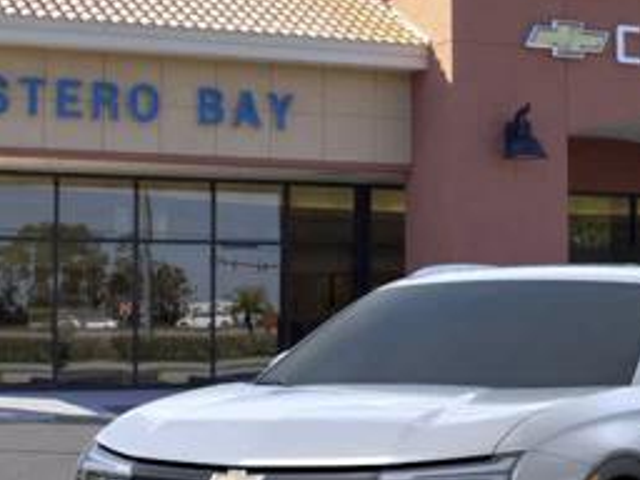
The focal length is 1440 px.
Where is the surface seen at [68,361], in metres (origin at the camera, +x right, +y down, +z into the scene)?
(-4.45, 2.18, 26.22)

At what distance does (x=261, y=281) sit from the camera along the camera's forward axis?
27.5m

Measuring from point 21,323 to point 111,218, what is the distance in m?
2.45

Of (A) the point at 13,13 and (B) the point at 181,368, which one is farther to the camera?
(B) the point at 181,368

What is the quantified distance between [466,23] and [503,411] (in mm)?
19452

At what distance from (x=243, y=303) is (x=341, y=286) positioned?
6.31ft

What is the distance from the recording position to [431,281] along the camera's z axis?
662 centimetres

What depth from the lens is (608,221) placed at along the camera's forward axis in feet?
97.9

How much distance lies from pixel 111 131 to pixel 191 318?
4958mm

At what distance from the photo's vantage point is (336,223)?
27.9 metres

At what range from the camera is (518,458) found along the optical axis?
469 cm

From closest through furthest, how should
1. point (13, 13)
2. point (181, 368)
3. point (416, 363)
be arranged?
point (416, 363)
point (13, 13)
point (181, 368)

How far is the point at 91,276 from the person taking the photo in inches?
1039

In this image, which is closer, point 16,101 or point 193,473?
point 193,473

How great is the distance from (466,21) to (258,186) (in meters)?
5.63

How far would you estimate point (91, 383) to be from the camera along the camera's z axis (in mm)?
26214

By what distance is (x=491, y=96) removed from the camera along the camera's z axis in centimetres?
2400

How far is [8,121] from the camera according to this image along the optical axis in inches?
899

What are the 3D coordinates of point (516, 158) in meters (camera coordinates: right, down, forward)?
(3.25, -1.35, 23.87)

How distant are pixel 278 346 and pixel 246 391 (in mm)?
21620

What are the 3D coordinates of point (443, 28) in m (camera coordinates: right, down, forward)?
(2.05, -3.48, 24.04)

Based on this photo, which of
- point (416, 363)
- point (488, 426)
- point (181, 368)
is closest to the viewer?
point (488, 426)

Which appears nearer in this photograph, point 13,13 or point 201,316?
point 13,13
